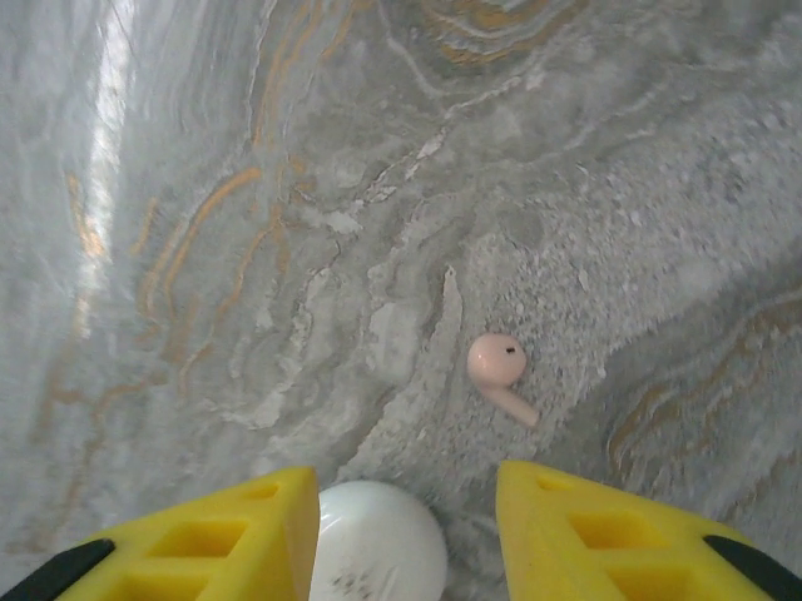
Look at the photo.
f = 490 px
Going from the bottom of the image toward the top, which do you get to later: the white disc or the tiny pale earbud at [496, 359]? the tiny pale earbud
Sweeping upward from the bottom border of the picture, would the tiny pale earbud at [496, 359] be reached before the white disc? no
